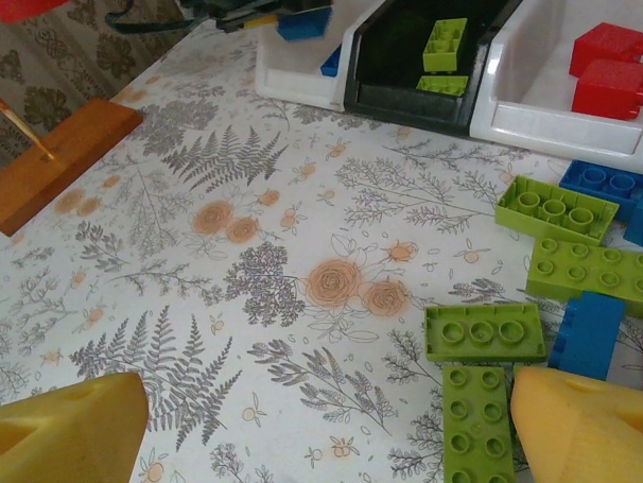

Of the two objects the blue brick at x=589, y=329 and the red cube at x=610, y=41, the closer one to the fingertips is the blue brick.
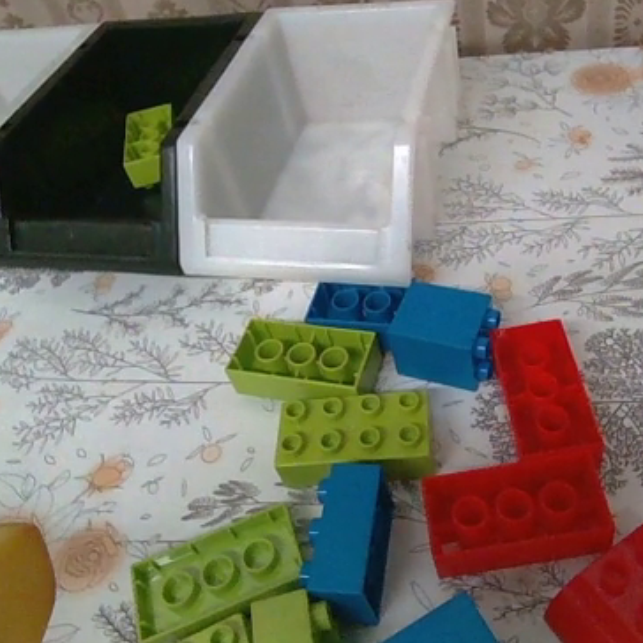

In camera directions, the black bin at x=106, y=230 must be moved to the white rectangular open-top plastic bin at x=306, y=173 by 99 mm right, 42 mm up and 71 mm forward.
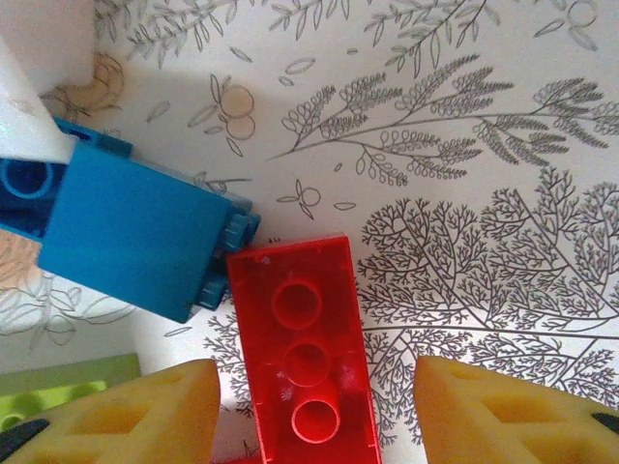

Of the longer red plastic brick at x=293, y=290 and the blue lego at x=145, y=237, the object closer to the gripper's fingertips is the longer red plastic brick.
